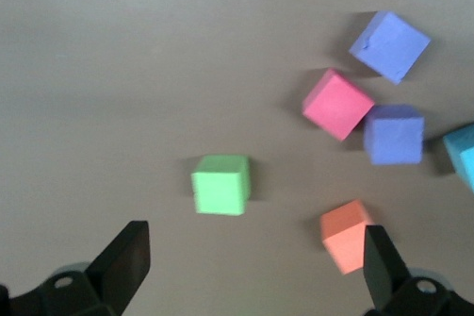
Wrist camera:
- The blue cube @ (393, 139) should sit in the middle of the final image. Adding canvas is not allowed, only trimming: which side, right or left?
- Left.
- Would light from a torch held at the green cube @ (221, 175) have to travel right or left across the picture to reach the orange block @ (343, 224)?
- Right.
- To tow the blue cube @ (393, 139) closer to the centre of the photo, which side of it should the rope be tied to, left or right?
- Left.
